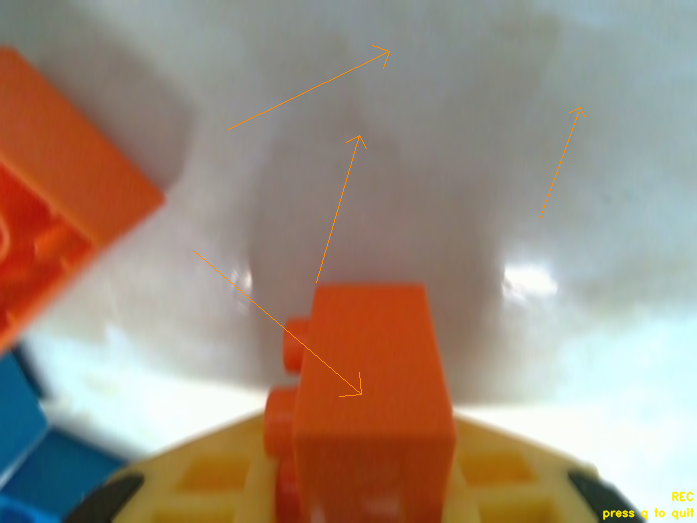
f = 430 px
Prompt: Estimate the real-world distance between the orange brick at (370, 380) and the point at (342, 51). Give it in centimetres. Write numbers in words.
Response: five centimetres

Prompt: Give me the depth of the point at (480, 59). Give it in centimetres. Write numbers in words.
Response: six centimetres

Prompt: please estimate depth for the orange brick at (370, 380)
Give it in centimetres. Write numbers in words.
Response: six centimetres

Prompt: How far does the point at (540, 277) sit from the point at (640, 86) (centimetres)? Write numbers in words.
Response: three centimetres

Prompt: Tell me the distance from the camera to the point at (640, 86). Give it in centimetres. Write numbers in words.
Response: six centimetres

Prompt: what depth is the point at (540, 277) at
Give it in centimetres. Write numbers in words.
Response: eight centimetres

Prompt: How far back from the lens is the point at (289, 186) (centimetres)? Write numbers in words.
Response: eight centimetres

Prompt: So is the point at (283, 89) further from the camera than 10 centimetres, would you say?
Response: no

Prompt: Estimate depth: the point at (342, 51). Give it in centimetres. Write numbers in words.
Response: seven centimetres

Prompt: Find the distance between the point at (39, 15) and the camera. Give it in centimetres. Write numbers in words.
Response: seven centimetres

